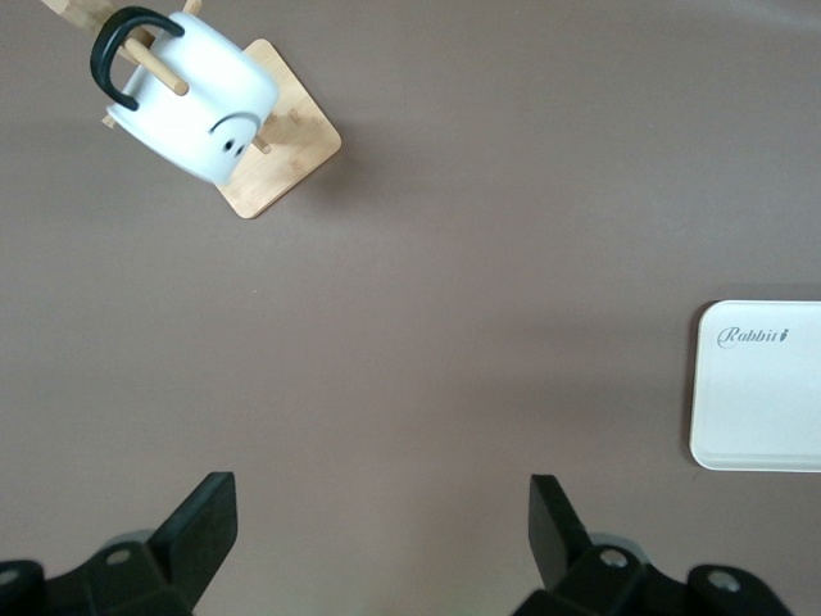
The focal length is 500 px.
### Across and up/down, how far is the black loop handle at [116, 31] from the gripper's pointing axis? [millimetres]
left 176 millimetres and up 225 millimetres

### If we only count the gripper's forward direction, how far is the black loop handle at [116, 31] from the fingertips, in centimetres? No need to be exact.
16 centimetres

